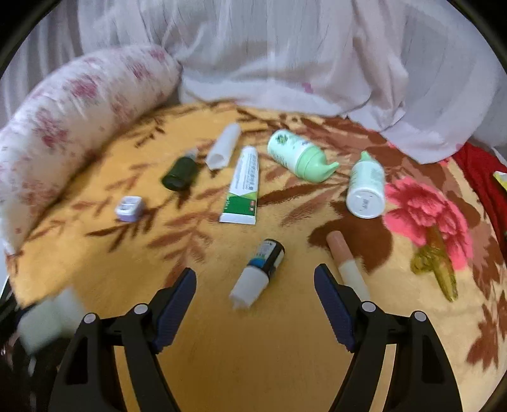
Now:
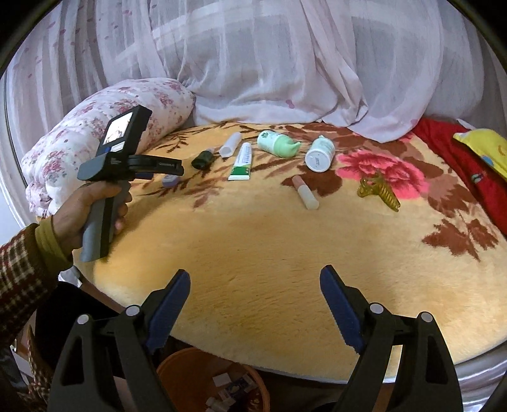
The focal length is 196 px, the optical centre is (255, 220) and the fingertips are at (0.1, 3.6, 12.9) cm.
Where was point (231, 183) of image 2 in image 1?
[226, 231]
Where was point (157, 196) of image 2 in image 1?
[108, 249]
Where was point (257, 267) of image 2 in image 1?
out of view
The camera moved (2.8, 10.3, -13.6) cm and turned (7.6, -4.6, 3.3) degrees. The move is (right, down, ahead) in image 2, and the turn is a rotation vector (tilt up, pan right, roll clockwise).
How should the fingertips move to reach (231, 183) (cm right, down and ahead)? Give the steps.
Same point in image 1: (226, 231)
Lens distortion: small
Without the rotation = (226, 231) rotated by (-7.6, 4.6, -3.3) degrees = (243, 258)
Shift in y = 258 − 183 = 75 px
Pixels from centre = 258 − 220 = 38 px
Depth = (focal length × move down − pixels from centre × move ahead) / shift = (196 × 10.3 − 38 × (-13.6)) / 75 = (2018.8 − (-516.8)) / 75 = 2535.6 / 75 = 33.8 cm
Right of the camera = (x − centre x) × depth / focal length = (231 − 255) × 33.8 / 196 = -4.1 cm
Down from the camera = (y − centre y) × depth / focal length = (183 − 220) × 33.8 / 196 = -6.4 cm
From the fingertips = (right, down, depth) − fingertips = (-4.1, -6.4, 33.8) − (0.1, 3.6, 12.9) = (-4.2, -10.0, 20.9) cm
Would closing now pinch that exact spot? no
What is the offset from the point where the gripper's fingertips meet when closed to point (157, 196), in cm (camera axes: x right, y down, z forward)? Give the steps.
Same point in image 1: (108, 249)
Lens distortion: too large to triangulate
Depth ≈ 31.2 cm
Right of the camera ≈ -17.3 cm
Down from the camera ≈ -4.1 cm
From the fingertips = (right, down, depth) − fingertips = (-17.3, -4.1, 31.2) − (0.1, 3.6, 12.9) = (-17.4, -7.7, 18.3) cm
Would closing now pinch that exact spot? no
